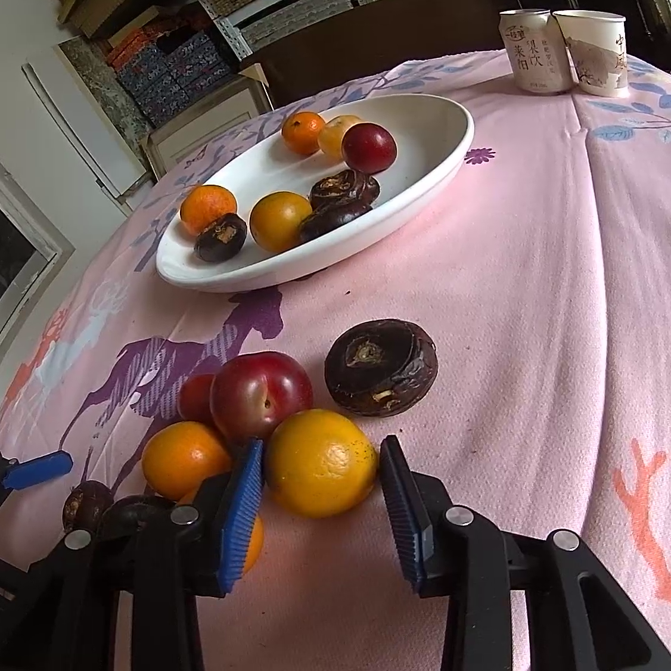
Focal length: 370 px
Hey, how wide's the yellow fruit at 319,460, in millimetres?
35 millimetres
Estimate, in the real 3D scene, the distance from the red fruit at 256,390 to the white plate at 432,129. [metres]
0.238 metres
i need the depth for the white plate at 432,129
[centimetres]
23.4 centimetres
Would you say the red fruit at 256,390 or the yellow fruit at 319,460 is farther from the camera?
the red fruit
